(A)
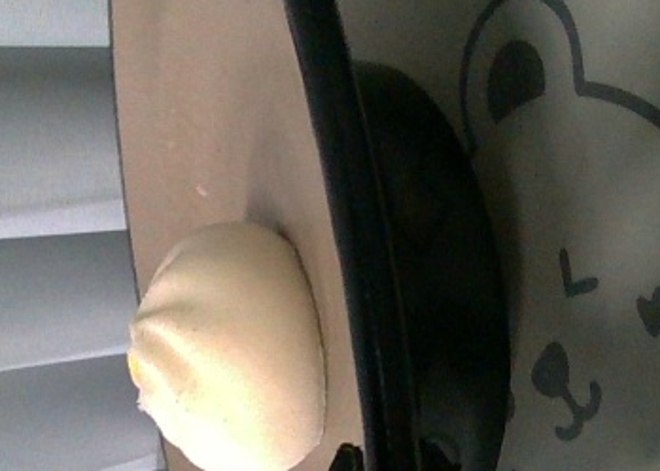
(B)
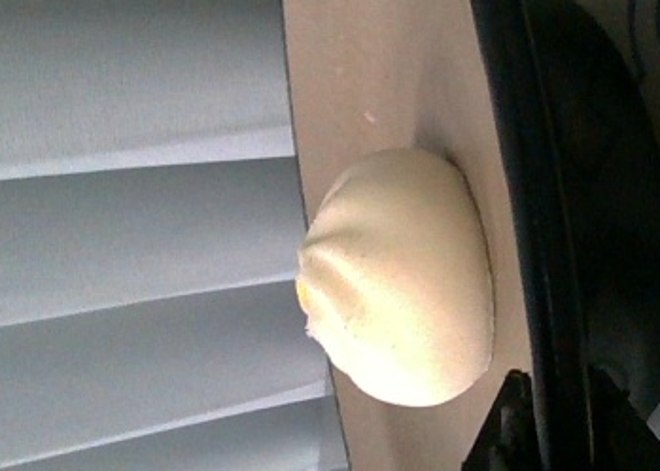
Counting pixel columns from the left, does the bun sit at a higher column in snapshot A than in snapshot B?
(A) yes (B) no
(B)
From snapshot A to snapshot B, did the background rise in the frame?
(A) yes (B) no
(A)
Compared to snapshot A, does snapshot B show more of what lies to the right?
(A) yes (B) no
(B)
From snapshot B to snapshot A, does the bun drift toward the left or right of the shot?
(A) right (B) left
(B)
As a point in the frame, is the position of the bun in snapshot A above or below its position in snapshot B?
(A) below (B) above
(A)
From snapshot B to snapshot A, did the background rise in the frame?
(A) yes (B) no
(B)
